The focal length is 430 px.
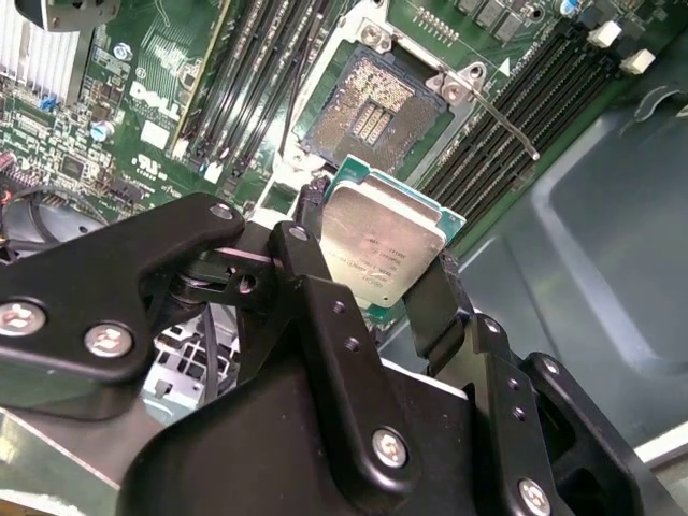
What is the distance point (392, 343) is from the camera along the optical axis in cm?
29.1

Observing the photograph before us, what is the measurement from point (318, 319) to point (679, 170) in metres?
0.160

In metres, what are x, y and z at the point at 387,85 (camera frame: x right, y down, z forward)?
(0.022, -0.081, 0.203)

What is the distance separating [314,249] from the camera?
0.359ft

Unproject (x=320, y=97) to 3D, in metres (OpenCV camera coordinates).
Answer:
(-0.011, -0.077, 0.209)

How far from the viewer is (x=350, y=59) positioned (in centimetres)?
19.7

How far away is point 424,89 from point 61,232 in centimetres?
24.5

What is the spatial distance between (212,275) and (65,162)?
0.196 m

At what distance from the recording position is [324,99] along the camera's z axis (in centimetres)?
21.0

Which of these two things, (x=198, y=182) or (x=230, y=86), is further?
(x=198, y=182)

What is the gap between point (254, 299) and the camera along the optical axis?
0.110 m

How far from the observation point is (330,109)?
21.2cm

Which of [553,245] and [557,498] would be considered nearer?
[557,498]

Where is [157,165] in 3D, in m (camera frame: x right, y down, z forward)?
(-0.104, -0.051, 0.239)

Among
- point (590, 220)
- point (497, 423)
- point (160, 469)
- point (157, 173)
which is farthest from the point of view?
point (157, 173)

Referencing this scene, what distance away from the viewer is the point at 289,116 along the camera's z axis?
0.708ft

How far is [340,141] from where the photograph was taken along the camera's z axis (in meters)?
0.220

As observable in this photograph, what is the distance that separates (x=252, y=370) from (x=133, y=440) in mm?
40

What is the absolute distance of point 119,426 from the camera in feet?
0.200

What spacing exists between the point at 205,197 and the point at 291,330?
0.141ft

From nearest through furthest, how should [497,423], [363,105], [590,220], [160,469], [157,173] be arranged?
[160,469], [497,423], [590,220], [363,105], [157,173]

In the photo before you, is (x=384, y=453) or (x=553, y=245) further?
(x=553, y=245)

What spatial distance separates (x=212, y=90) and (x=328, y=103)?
0.188 feet
